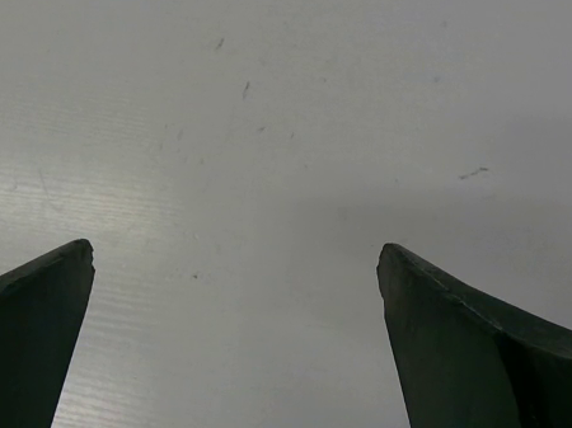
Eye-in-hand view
Q1. Tell me the distance from the camera to the point at [112, 160]. Answer in millimetres. Number only.
A1. 306

Q2. Which is closest to the camera between the point at [486, 208] and the point at [406, 311]?
A2. point at [406, 311]

Q3. Please report how much more distance separates the camera from the point at [306, 103] than from the point at [454, 301]. Answer in millimetres. Number only.
A3. 216

Q4. Is the point at [65, 215] at less than 600 millimeters from the camera?
A4. Yes

Q5. From the point at [306, 103], how far is the point at [486, 208]? Answer in millimetres. Number only.
A5. 126

Q6. Check whether the distance from the camera to the point at [347, 260] is below 600 millimeters.
A6. Yes

Q7. How far from the point at [347, 260] is the point at [65, 215]? Answer in millimetres. Number only.
A7. 174

